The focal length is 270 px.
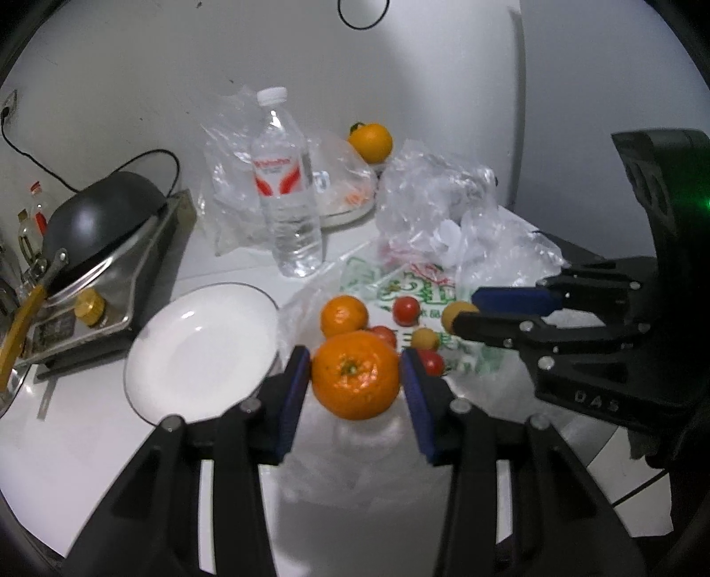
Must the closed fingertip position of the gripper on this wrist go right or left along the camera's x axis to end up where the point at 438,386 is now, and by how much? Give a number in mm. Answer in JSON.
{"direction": "right", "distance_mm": 31}

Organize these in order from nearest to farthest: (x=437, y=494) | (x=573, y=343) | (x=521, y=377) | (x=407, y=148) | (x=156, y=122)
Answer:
1. (x=573, y=343)
2. (x=437, y=494)
3. (x=521, y=377)
4. (x=407, y=148)
5. (x=156, y=122)

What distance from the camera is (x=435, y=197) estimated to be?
0.970 ft

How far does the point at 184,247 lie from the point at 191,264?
8.7cm

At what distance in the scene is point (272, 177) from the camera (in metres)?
0.26

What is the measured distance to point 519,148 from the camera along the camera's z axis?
0.73 m

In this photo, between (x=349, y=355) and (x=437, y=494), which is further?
(x=437, y=494)

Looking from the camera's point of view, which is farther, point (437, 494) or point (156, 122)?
point (156, 122)

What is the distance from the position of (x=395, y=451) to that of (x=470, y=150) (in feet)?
2.67

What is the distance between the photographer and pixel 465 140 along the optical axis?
0.67 metres

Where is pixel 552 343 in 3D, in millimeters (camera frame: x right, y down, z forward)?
(86, 24, 92)

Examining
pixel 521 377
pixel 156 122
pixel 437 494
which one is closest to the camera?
pixel 437 494

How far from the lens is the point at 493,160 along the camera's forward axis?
733mm

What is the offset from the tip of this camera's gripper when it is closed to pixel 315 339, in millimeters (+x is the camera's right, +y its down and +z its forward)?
(-31, 10, 97)

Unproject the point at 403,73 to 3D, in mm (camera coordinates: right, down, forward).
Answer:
(125, -527, 513)

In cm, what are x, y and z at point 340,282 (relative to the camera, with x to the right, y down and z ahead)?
(-1.3, -0.5, 28.0)

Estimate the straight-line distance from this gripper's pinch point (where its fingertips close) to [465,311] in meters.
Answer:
0.07

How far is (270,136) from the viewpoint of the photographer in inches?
9.45

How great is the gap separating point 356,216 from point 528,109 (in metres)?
0.49

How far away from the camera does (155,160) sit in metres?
0.45

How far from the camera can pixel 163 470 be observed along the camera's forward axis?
0.144ft

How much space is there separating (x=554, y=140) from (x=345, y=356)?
63.6 centimetres

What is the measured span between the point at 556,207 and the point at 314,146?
540 millimetres

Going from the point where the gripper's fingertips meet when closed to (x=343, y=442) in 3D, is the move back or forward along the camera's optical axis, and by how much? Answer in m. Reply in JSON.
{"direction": "forward", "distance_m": 0.043}

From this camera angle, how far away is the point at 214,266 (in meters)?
0.38

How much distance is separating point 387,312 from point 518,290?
0.15 m

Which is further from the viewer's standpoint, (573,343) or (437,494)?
(437,494)
